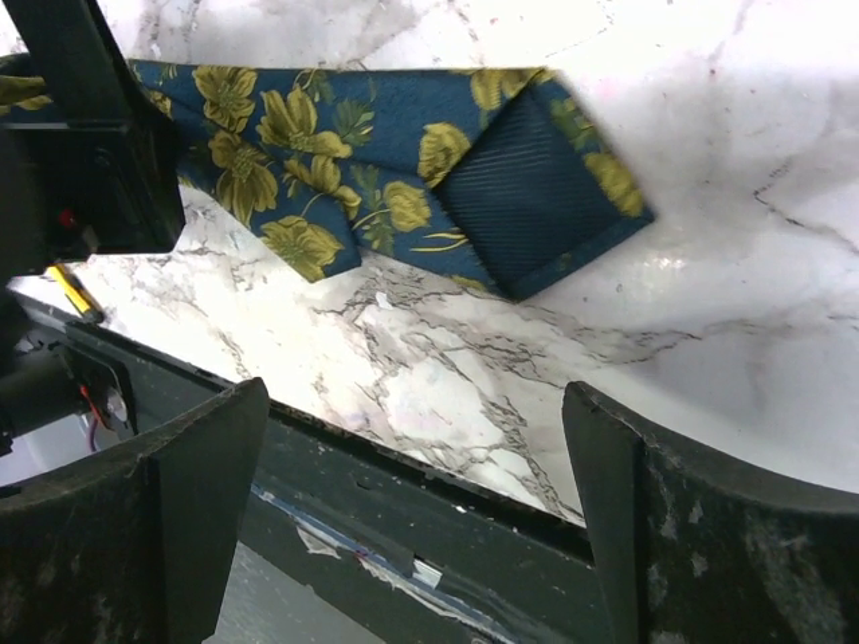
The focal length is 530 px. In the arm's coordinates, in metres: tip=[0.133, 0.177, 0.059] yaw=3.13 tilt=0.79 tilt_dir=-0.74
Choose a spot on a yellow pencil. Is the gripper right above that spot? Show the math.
Yellow pencil: pixel (78, 295)
Spot straight below the gripper: (500, 340)
Error right in the picture: about -0.354 m
Error up in the picture: about -0.043 m, after correcting for the viewing angle (in raw pixels, the point is above the landing spot)
Picture right, in the arm's axes = (cos(yaw), sin(yaw)) = (cos(3.13), sin(3.13)) = (-1.000, 0.012)
Picture up, in the arm's axes = (-sin(yaw), cos(yaw)) = (-0.012, -1.000)
Move = error right * picture right + error up * picture up = -0.354 * (-1.000, 0.012) + (-0.043) * (-0.012, -1.000) = (0.355, 0.039) m
New position = tip + move = (0.133, 0.177) + (0.355, 0.039) = (0.488, 0.216) m
Distance to move = sqrt(0.355^2 + 0.039^2) = 0.357 m
Lined up (within 0.02 m)? 0.357 >= 0.02, so no
